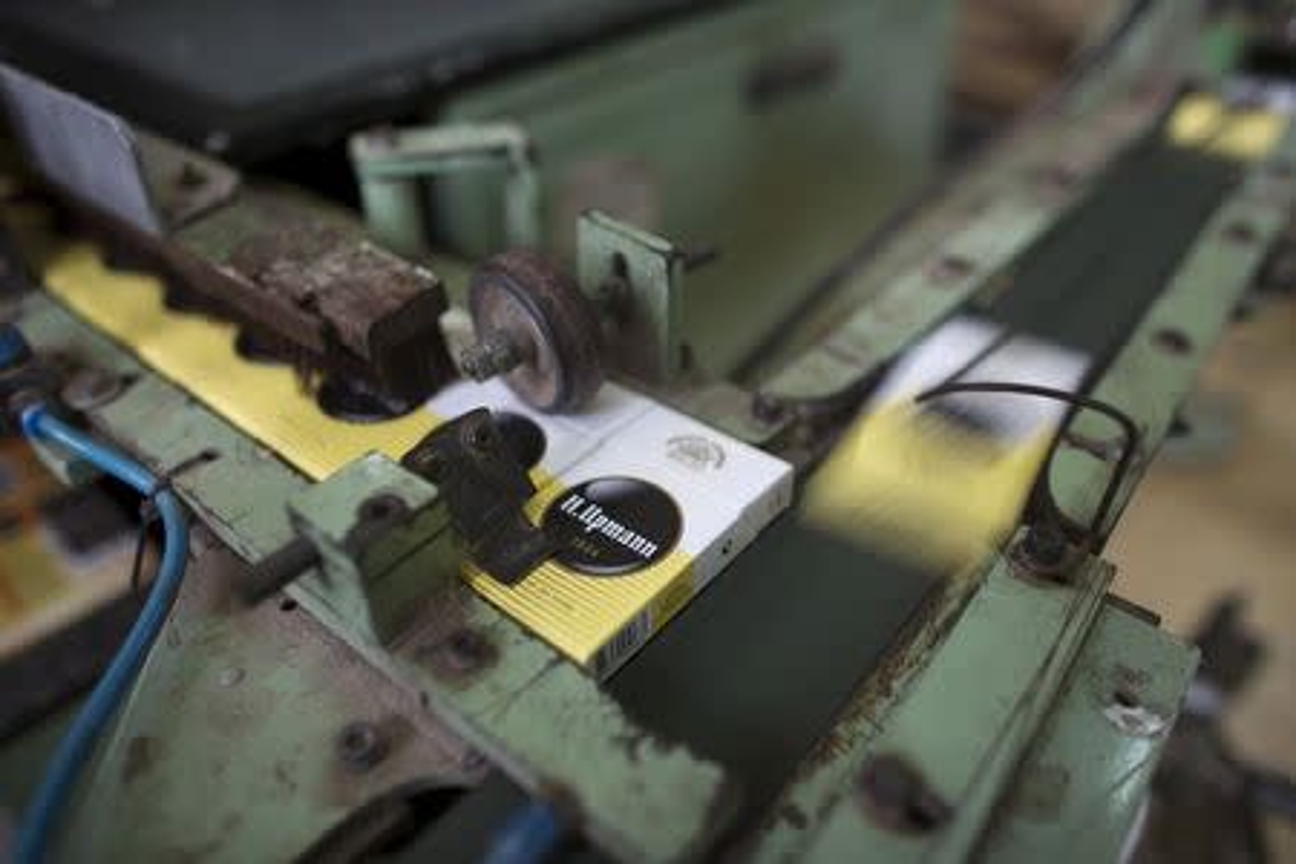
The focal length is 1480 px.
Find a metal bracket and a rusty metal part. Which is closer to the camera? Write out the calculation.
Metal bracket: at (439, 156), depth ~ 67.7 cm
Rusty metal part: at (321, 292), depth ~ 59.3 cm
Depths: 59.3 < 67.7
Closer: rusty metal part
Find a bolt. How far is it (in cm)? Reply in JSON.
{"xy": [900, 796], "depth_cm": 47.2}
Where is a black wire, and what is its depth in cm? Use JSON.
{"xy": [1072, 401], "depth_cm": 56.3}
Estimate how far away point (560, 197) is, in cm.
92.1
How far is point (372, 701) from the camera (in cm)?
52.9
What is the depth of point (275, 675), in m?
0.537
